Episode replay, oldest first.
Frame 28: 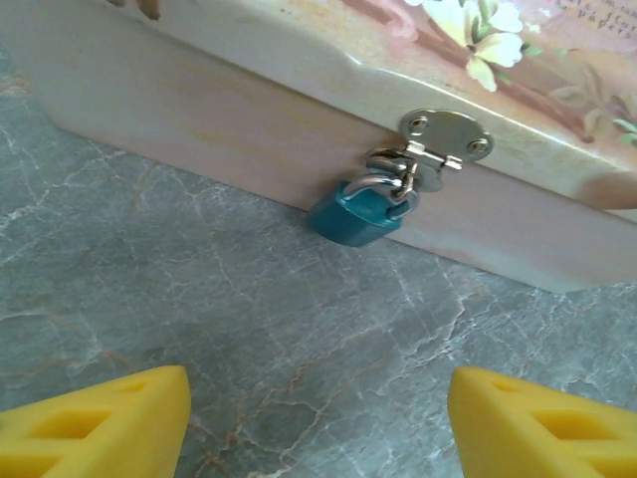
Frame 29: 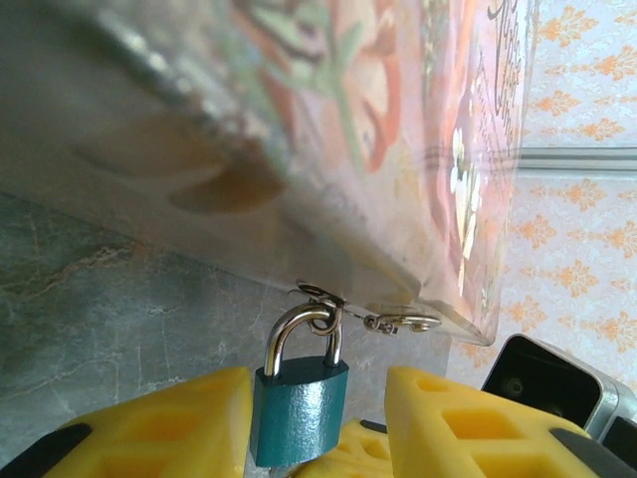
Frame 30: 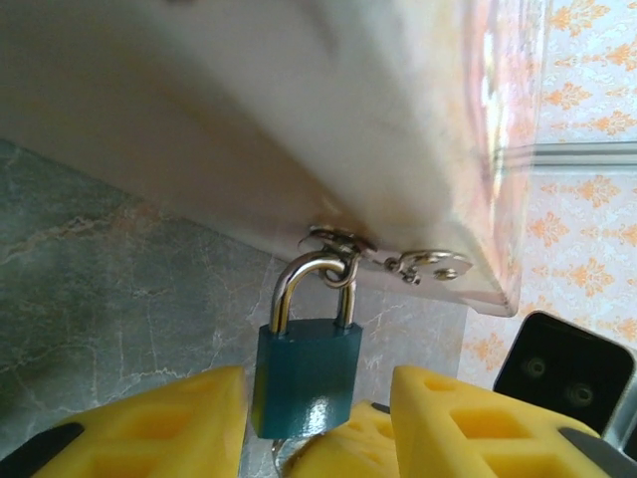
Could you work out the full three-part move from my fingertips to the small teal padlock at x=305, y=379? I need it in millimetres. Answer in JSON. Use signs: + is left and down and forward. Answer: {"left_mm": 3, "down_mm": -7, "forward_mm": -5}
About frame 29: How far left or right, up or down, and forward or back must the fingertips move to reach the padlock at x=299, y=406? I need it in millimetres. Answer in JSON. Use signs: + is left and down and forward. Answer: {"left_mm": 5, "down_mm": 6, "forward_mm": -1}
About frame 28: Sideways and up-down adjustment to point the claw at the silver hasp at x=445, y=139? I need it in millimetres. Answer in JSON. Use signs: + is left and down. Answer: {"left_mm": -29, "down_mm": -53}
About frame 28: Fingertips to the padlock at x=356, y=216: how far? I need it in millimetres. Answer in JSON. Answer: {"result_mm": 52}
